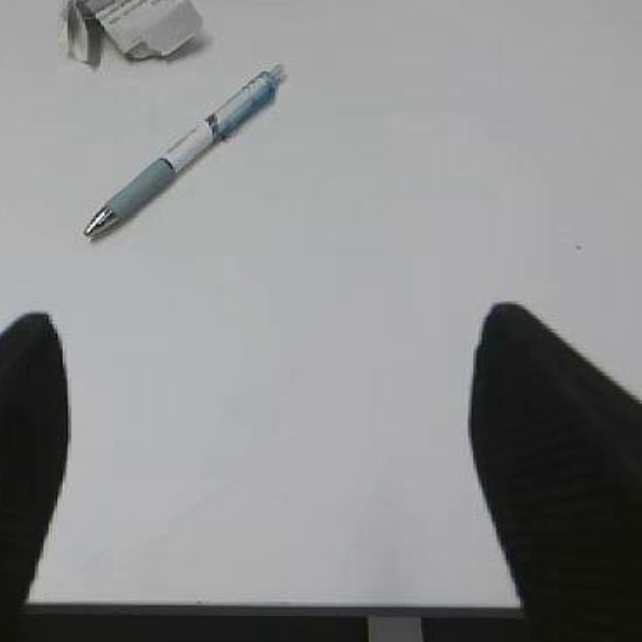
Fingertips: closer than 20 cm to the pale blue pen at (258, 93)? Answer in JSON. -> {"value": false}
